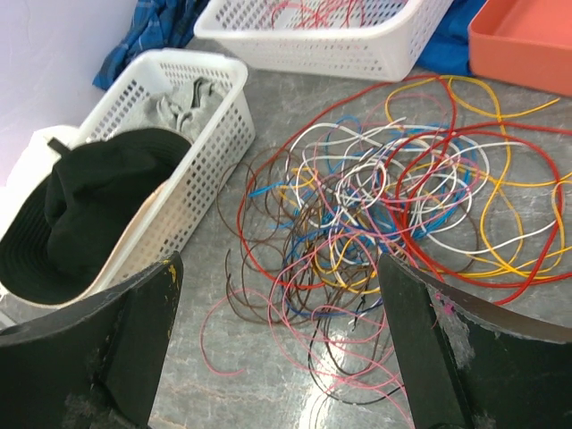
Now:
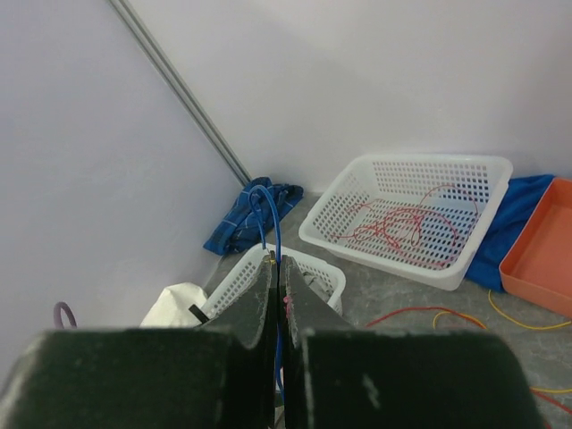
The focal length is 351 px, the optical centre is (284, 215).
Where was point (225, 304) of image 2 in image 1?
[104, 137]
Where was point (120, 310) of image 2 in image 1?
out of view
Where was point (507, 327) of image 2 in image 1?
[469, 120]
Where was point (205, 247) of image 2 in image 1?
[94, 84]
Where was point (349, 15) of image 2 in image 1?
out of view
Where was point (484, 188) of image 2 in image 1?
out of view
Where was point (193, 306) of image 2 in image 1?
[53, 139]
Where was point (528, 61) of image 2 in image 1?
out of view
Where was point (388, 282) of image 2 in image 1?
[317, 90]
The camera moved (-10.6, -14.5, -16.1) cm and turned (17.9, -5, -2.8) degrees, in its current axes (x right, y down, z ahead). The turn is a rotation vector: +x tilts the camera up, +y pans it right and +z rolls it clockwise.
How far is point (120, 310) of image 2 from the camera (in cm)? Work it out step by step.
Same point in image 1: out of view, so can't triangulate
Depth by eye: about 83.3 cm
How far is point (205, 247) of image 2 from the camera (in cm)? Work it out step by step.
Same point in image 1: (94, 84)
Lens distortion: small
Without the rotation = (94, 84) rotated by (-17.9, 5, 2.8) degrees = (146, 195)
Disparity in x = 146 - 205 = -59 px
Pixels from centre = 146 - 284 = -138 px
Depth = (focal length * move right - pixels from centre * move ahead) / disparity = (351 * (-10.6) - (-138) * (-16.1)) / (-59) = (-3720.6 - 2221.8) / (-59) = -5942.4 / (-59) = 100.7 cm
